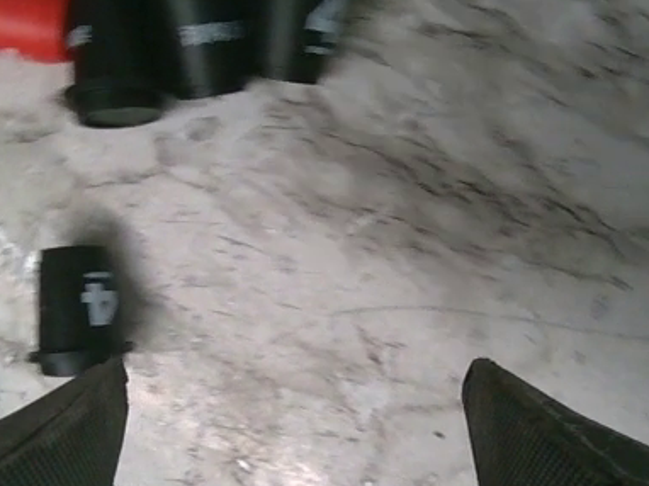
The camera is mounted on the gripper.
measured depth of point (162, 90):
21.3 centimetres
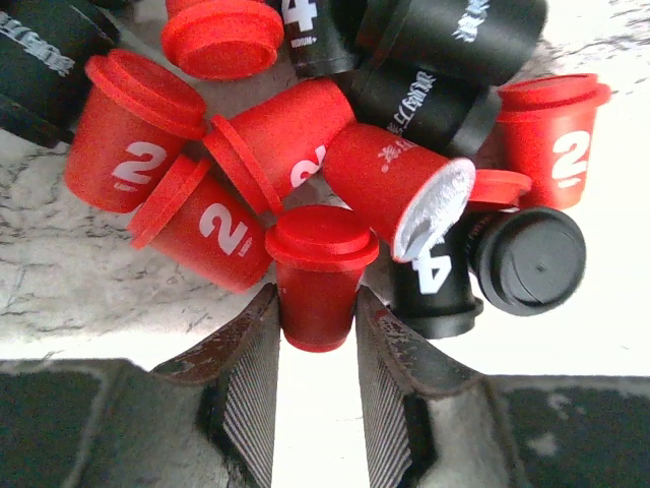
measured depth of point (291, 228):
12.0 centimetres
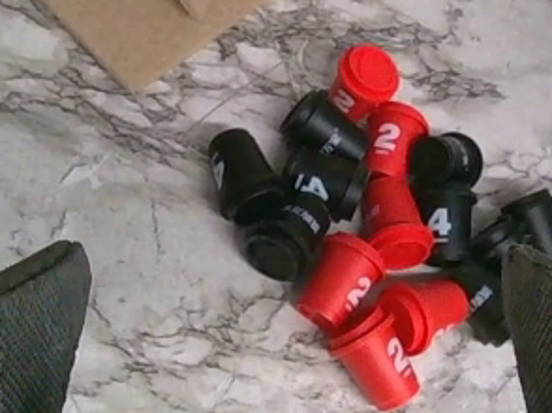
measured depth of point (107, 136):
38.1 centimetres
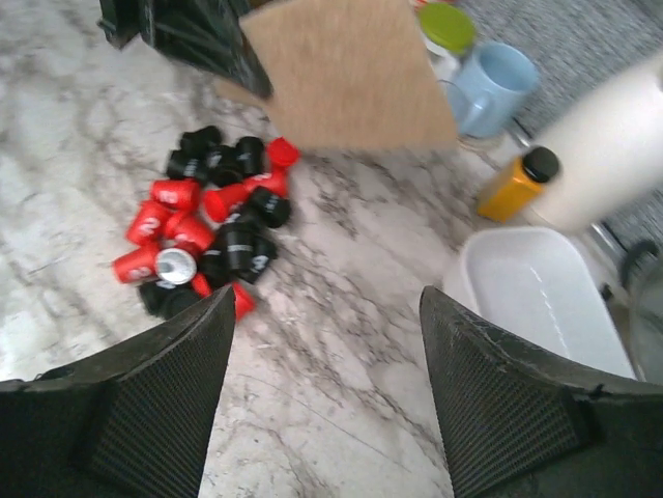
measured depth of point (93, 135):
44.1 centimetres
